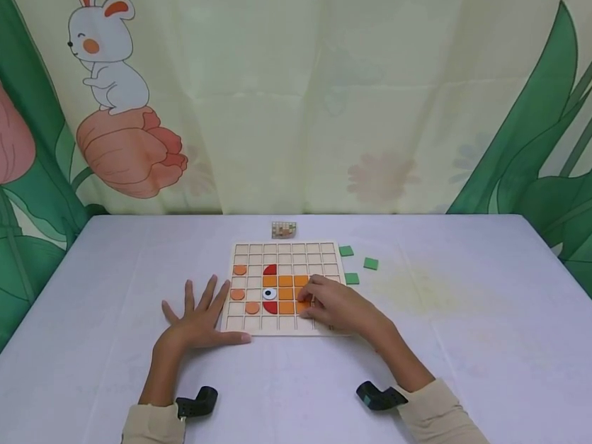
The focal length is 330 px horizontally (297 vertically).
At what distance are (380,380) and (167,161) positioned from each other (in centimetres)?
59.8

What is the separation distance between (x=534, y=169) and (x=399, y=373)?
559 mm

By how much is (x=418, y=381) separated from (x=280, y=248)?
0.35m

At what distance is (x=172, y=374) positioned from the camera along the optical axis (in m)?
0.45

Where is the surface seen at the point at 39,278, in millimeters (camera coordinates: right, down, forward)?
(-499, 121, 604)

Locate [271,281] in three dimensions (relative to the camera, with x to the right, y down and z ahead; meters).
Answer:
(-0.048, 0.123, 0.632)

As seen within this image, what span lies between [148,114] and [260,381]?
0.56 metres

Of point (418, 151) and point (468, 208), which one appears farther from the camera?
point (468, 208)

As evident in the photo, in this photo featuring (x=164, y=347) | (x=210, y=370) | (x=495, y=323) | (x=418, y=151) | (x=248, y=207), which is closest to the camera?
(x=164, y=347)

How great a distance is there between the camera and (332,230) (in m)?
0.74

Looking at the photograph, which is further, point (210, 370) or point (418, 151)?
point (418, 151)

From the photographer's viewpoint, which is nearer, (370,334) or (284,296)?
(370,334)

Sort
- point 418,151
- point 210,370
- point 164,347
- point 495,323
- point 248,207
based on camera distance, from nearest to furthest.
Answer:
point 164,347, point 210,370, point 495,323, point 418,151, point 248,207

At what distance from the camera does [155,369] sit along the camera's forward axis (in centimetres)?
44.4

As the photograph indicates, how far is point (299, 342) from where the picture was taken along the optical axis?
0.55 metres

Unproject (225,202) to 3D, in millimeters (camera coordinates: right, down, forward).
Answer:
(-164, -49, 750)

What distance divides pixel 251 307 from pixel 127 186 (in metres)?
0.42

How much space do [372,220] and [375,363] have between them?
1.141 ft

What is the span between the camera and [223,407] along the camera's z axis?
482 millimetres

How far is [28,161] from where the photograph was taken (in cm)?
57.3

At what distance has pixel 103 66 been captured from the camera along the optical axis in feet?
1.73

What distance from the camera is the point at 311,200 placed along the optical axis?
76.5 cm

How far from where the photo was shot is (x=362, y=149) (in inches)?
26.03
